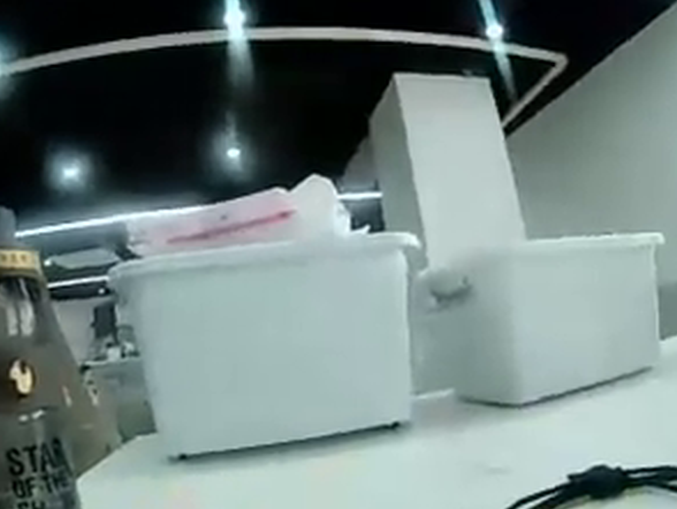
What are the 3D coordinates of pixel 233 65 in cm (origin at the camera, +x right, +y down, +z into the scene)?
(-75.2, -136.7, 325.8)

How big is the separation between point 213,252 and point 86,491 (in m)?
0.336

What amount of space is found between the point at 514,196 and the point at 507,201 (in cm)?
7.1

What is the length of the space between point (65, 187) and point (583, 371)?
15.829ft

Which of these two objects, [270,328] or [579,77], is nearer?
[270,328]

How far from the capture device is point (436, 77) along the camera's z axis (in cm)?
319.0

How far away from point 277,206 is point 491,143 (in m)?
2.805

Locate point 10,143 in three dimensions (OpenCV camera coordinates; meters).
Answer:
(-2.793, -1.003, 3.382)

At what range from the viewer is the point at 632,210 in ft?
9.532

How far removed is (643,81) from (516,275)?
2943mm

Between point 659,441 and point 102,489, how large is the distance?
58.1 centimetres

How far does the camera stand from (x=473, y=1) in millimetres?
2786

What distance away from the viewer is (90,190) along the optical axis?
4.440 m

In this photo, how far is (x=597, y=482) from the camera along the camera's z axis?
0.845 feet

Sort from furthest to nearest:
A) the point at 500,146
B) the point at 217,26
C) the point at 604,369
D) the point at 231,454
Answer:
the point at 500,146 → the point at 217,26 → the point at 604,369 → the point at 231,454

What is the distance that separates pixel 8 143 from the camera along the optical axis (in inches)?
133.08

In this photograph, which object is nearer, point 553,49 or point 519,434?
point 519,434

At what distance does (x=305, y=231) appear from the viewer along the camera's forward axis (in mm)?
662

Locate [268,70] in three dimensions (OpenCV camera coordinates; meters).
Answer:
(-0.518, -1.363, 3.377)

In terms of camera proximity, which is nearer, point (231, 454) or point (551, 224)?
point (231, 454)

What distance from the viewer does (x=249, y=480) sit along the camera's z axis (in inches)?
18.51

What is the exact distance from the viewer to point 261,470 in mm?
511

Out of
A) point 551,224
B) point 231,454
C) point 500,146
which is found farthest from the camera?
point 551,224
